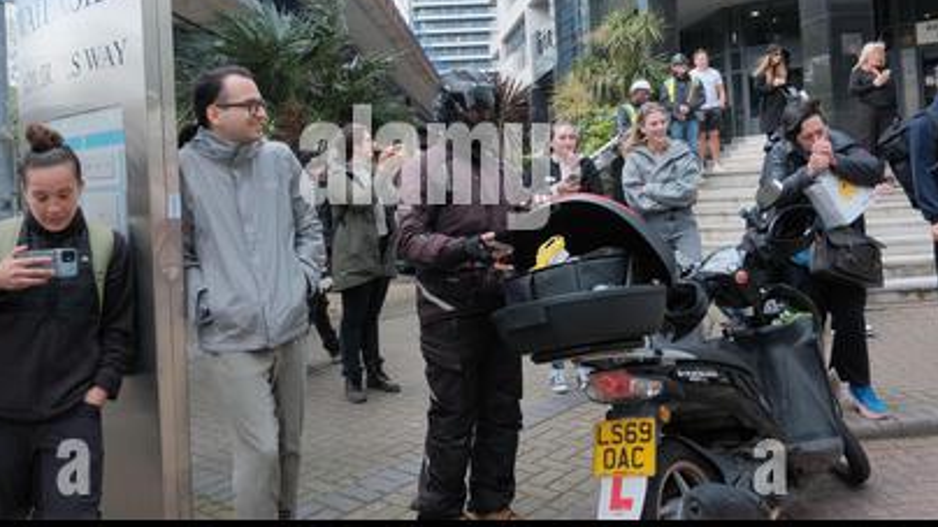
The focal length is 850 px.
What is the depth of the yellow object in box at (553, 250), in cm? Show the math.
Edge pixels: (534, 265), (569, 254)
Actual size ≈ 13.8 cm
Size in pixels = √((569 - 534)² + (265 - 254)²) = 37 px
Depth = focal length · actual size / size in pixels = 850 · 13.8 / 37 = 317.0 cm
